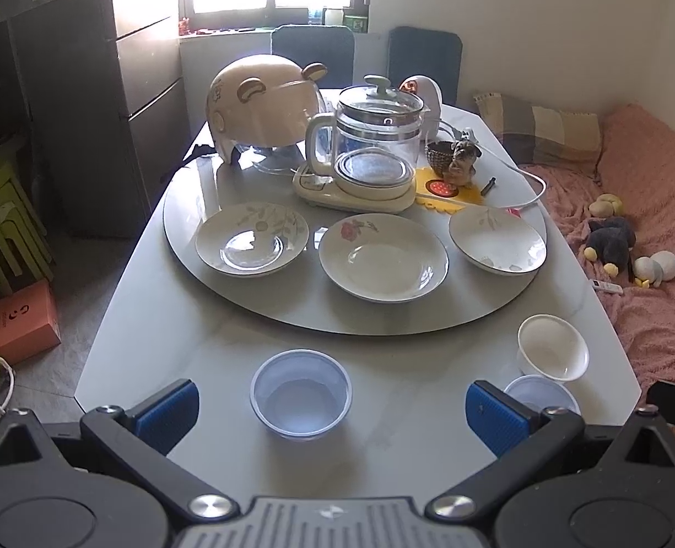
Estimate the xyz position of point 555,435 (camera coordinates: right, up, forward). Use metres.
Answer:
(0.050, -0.037, 0.081)

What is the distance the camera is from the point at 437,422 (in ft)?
1.695

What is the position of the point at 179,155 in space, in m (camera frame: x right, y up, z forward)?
(-0.805, 0.613, 1.970)

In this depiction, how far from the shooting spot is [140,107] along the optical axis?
1.500m

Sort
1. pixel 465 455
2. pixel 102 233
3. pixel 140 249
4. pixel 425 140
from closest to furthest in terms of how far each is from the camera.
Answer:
pixel 465 455 → pixel 140 249 → pixel 425 140 → pixel 102 233

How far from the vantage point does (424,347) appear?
1.971ft

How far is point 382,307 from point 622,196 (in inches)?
66.80

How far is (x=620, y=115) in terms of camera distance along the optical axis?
1.743 m

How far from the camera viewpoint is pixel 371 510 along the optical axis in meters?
0.059

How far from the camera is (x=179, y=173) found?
2.920 feet

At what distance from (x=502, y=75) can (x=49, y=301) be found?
7.769ft

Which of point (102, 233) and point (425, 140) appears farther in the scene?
point (102, 233)

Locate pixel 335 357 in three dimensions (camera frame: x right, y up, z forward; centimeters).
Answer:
(-0.2, -11.7, 58.2)

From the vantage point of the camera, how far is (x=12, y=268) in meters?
1.345

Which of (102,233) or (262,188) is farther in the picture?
(102,233)

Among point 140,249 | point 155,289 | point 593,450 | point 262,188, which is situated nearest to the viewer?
point 593,450

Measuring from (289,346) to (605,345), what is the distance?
544 millimetres

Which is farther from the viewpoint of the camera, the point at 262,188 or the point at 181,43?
the point at 181,43

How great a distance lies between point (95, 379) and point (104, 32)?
1.329 meters

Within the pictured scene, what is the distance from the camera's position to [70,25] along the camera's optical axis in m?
1.129

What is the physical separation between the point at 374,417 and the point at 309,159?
482mm

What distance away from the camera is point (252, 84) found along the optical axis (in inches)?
28.78

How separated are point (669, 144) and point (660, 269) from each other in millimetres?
705
